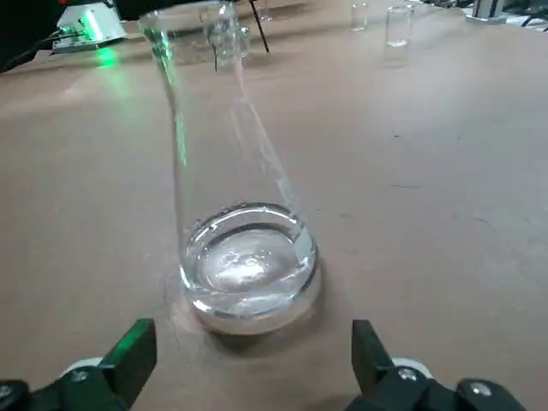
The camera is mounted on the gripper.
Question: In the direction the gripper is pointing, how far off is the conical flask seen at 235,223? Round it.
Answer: roughly 3in

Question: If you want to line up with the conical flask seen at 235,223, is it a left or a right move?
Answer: left

